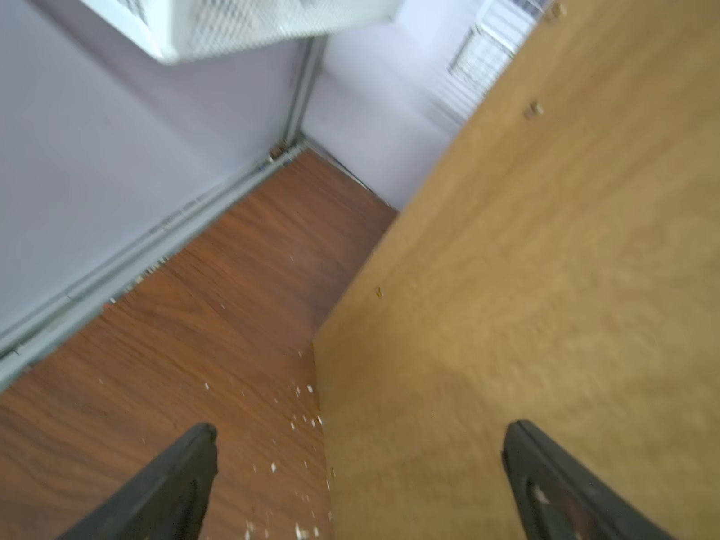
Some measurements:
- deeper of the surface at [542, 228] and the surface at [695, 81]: The surface at [542, 228]
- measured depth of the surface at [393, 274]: 0.229 metres
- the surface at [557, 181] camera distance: 0.126 metres
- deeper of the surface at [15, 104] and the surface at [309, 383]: The surface at [309, 383]
